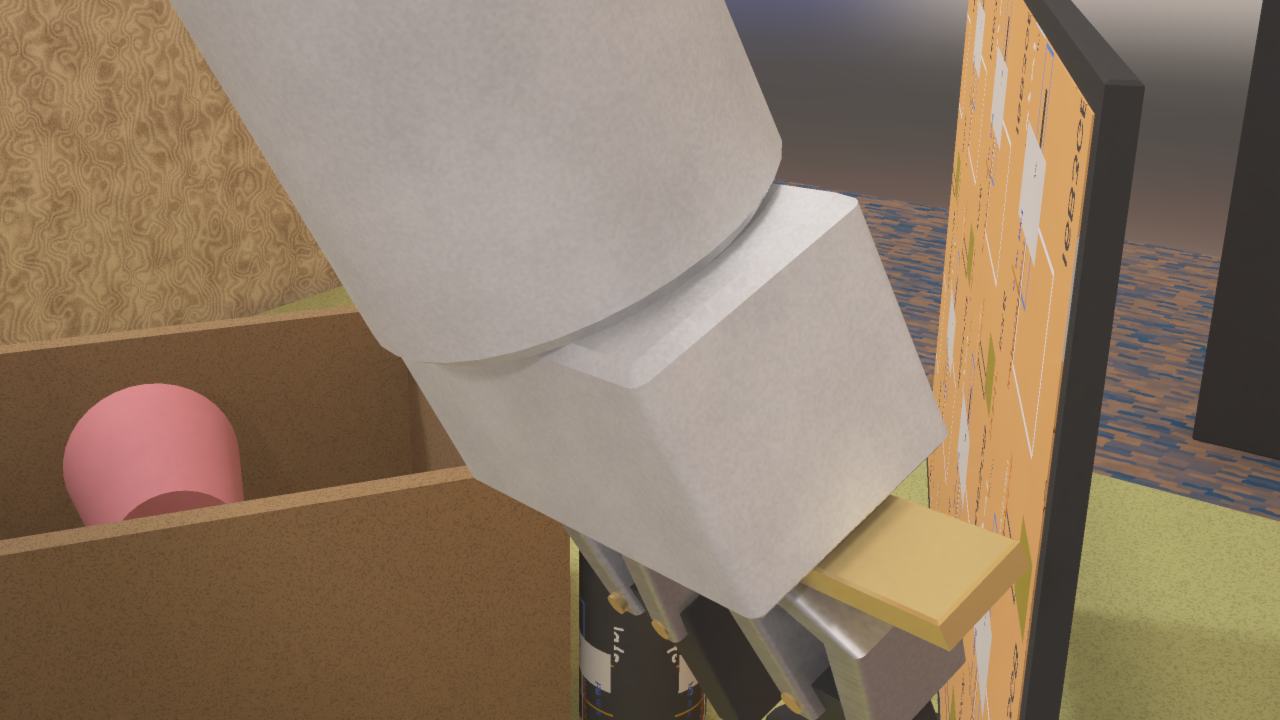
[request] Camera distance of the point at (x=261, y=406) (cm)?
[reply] 88.6
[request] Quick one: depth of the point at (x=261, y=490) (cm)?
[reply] 90.4
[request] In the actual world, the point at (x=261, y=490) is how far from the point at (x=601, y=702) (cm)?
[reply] 28.1
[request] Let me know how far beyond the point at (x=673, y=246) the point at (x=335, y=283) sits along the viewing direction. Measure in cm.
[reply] 128.4
